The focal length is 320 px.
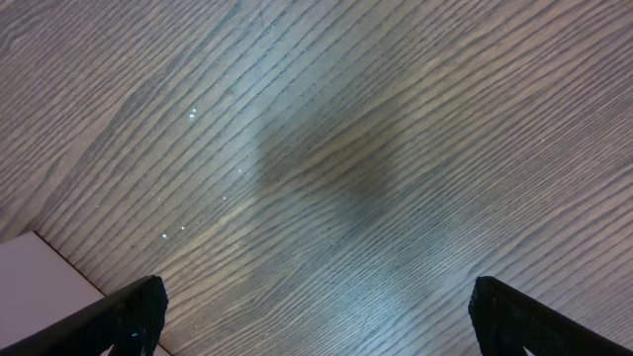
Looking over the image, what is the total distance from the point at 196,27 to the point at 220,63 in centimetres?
3.1

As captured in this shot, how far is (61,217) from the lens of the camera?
0.267 metres

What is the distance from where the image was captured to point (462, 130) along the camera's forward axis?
255 millimetres

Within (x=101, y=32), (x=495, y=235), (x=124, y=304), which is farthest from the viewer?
(x=495, y=235)

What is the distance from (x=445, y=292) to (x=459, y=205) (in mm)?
80

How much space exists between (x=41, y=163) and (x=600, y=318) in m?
0.503

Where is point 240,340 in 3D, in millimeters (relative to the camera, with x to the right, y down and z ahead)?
(-67, 150, 292)

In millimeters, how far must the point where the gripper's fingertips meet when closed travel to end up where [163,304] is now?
45

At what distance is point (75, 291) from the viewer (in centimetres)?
26.2

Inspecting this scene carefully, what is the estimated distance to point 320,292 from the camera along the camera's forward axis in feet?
0.926

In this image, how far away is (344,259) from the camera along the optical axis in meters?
0.276

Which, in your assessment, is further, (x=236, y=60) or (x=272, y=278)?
(x=272, y=278)

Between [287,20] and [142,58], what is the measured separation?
113 millimetres

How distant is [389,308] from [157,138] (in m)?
0.244

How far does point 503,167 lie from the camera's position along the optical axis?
26.1 cm

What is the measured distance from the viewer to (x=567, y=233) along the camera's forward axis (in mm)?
273

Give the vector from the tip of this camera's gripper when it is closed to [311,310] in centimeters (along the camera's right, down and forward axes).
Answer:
(-0.2, 8.4, 19.1)

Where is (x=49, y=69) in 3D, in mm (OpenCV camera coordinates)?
(-202, -82, 243)

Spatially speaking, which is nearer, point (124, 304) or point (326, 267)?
point (124, 304)

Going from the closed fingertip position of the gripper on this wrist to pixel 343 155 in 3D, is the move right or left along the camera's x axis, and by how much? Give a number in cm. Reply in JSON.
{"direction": "right", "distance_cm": 2.4}

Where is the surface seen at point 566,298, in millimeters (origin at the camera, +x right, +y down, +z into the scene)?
(227, 109, 285)

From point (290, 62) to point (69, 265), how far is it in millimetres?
254

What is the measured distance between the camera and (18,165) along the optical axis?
0.258 metres

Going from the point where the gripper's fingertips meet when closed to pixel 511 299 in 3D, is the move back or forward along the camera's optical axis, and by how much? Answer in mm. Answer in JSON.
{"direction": "back", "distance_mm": 19}

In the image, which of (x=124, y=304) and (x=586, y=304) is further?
(x=586, y=304)

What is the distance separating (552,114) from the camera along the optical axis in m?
0.253

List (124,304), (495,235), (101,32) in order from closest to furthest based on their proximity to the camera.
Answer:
(124,304)
(101,32)
(495,235)
